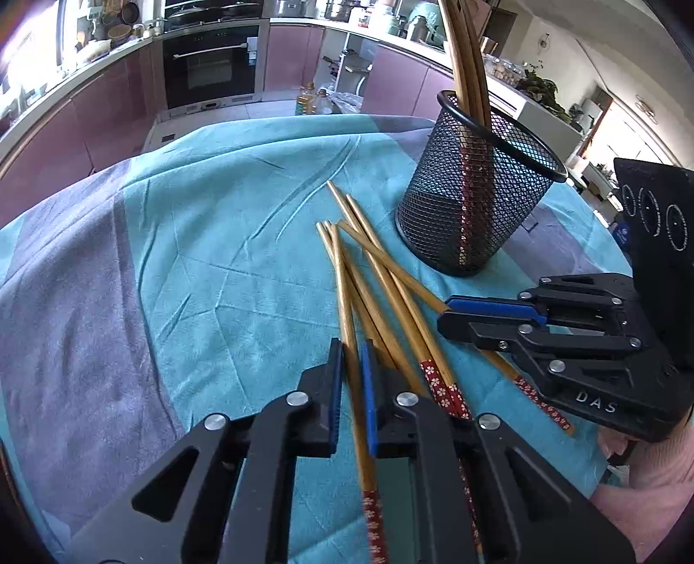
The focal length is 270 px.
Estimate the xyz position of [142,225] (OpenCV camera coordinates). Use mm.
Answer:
(-138, -36, 135)

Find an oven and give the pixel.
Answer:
(211, 65)

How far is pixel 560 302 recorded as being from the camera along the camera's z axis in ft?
0.383

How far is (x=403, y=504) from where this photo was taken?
0.298 feet

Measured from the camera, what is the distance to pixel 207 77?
56.28 inches

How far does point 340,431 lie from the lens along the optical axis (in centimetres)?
10.8

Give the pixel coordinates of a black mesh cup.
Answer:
[477,191]

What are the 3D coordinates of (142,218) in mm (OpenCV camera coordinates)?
(-140, -41, 136)

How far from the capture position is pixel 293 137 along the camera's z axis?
21.5cm

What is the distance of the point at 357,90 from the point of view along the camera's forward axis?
1340 mm

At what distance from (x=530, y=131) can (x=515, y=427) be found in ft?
0.651

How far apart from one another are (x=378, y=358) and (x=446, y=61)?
98.8 centimetres

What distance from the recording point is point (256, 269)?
0.144 metres

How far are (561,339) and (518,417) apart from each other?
7.0 cm

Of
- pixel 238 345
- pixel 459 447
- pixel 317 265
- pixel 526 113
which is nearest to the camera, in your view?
pixel 459 447

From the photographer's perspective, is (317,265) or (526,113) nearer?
(317,265)

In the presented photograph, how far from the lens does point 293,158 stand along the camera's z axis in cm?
19.8

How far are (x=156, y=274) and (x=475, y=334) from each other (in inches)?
7.03

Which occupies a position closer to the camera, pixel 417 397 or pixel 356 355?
pixel 417 397
